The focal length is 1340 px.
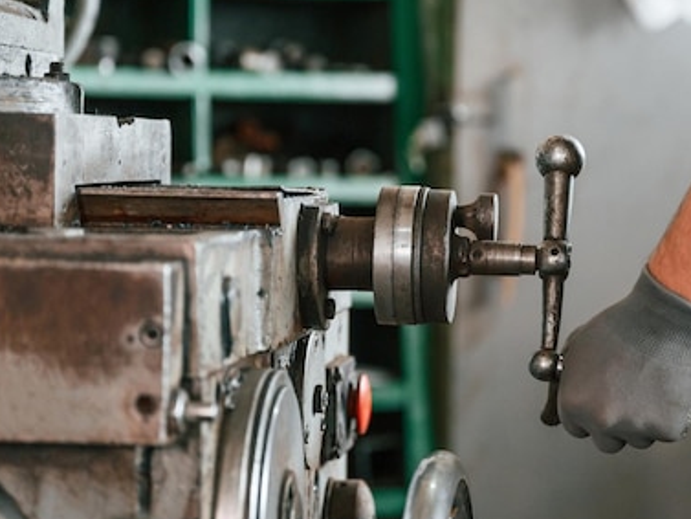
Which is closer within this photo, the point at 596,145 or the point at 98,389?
the point at 98,389

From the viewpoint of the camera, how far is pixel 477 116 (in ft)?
9.50

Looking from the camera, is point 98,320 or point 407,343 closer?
point 98,320

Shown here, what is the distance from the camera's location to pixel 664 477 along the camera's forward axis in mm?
2871

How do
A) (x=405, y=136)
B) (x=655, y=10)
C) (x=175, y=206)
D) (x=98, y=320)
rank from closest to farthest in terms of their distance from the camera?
(x=98, y=320) < (x=175, y=206) < (x=655, y=10) < (x=405, y=136)

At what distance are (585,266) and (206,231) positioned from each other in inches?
75.9

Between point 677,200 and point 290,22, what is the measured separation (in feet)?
4.37

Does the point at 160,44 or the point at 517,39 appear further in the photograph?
the point at 160,44

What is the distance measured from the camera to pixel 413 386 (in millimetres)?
3278

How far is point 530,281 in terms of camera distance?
114 inches

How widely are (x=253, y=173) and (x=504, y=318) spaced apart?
2.59 ft

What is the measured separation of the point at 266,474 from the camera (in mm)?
987

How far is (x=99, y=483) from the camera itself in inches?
37.2

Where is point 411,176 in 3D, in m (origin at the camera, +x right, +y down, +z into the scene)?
(0.17, -0.21, 3.37)

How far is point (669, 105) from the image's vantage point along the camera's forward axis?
2.86 metres

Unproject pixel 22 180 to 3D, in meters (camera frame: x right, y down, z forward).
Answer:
(-0.25, -0.06, 1.06)

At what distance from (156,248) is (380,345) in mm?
2727

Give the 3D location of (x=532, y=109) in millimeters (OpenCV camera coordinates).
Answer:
(405, -326, 2883)

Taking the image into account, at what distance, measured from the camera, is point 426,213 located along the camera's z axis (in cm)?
117

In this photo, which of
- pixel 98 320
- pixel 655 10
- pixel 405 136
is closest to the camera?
pixel 98 320

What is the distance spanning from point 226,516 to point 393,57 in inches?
103

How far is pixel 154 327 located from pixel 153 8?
9.19 ft

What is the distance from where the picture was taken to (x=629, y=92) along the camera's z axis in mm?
2865
